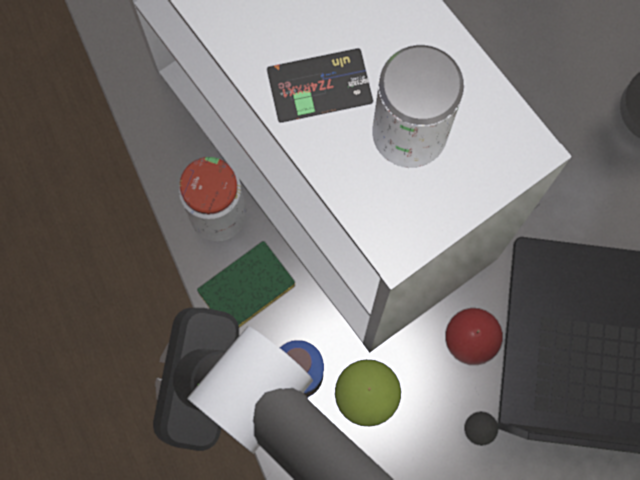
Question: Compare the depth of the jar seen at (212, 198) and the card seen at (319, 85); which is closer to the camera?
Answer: The card is nearer.

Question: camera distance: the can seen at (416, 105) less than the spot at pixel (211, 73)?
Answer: yes

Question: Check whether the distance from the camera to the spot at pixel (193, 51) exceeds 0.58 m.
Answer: yes

